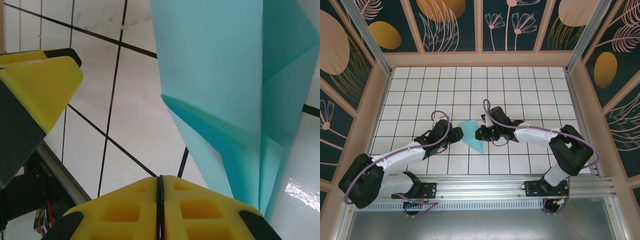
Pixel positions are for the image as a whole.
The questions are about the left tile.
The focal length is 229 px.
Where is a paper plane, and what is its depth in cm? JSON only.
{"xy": [225, 61], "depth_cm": 13.5}
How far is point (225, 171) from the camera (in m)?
0.15
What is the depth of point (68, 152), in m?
0.33
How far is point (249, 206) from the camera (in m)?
0.07
